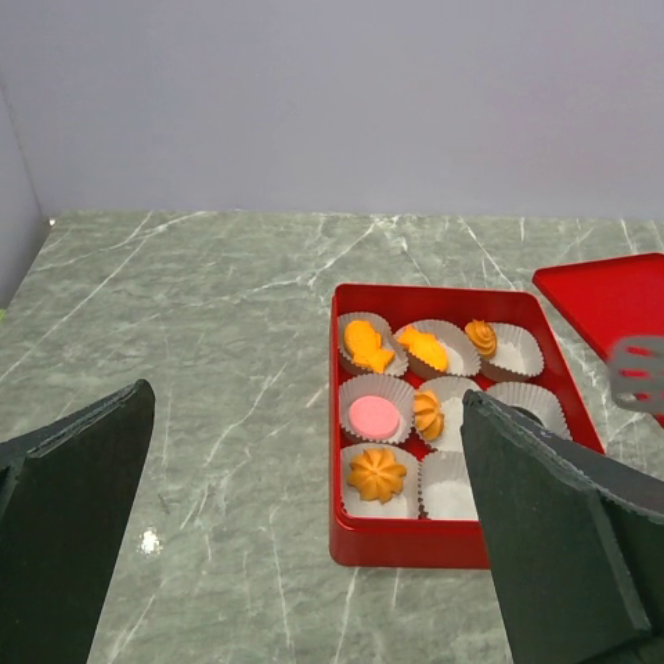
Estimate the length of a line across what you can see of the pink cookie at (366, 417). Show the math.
Physical span ≈ 4.3 cm
Endpoints: (349, 417), (399, 417)
Span in pixels = 399 - 349 = 50 px
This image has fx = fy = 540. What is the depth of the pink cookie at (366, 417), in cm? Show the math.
Depth = focal length · physical span / span in pixels = 540 · 4.3 / 50 = 46.4 cm
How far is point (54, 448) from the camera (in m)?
0.097
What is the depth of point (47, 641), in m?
0.095
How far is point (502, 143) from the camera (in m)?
0.691
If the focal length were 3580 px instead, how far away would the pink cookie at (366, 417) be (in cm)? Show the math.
Depth = focal length · physical span / span in pixels = 3580 · 4.3 / 50 = 307.9 cm
